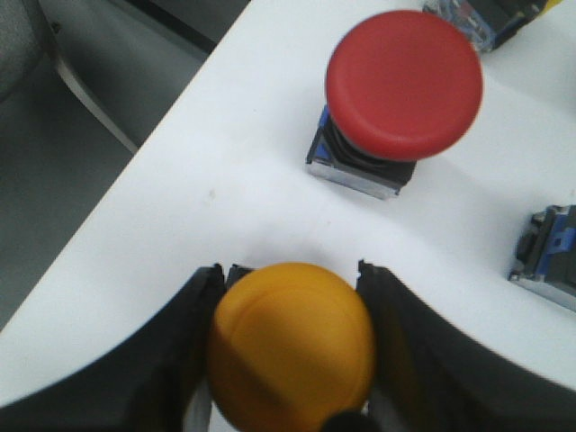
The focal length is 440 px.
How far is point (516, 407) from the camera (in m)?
0.060
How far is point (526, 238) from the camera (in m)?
0.169
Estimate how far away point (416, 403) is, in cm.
8.1
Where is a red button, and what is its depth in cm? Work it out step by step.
Pixel: (405, 74)
Opposite edges: (326, 85), (481, 85)
Size in pixels = 481 - 326 = 155 px
Physical size: about 3.7 cm
Distance = focal length * physical size / size in pixels = 440 * 3.7 / 155 = 10.5 cm
